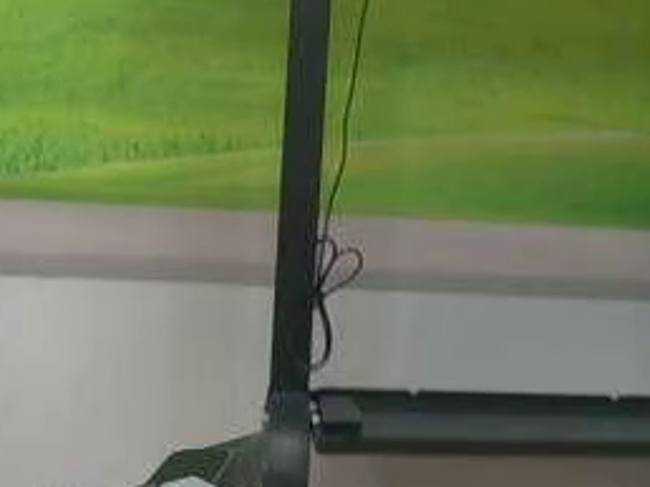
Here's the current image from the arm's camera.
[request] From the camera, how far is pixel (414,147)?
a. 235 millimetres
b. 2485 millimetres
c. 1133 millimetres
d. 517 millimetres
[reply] c
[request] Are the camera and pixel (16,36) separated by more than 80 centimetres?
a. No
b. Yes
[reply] b
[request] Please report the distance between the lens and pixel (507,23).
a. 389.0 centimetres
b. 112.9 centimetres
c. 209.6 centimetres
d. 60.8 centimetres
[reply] b
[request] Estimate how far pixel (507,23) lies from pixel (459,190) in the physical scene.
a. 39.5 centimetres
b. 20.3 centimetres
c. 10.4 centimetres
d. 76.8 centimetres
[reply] b
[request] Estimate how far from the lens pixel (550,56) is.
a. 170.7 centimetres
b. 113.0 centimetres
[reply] b
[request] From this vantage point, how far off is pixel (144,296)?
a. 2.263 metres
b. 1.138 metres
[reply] b
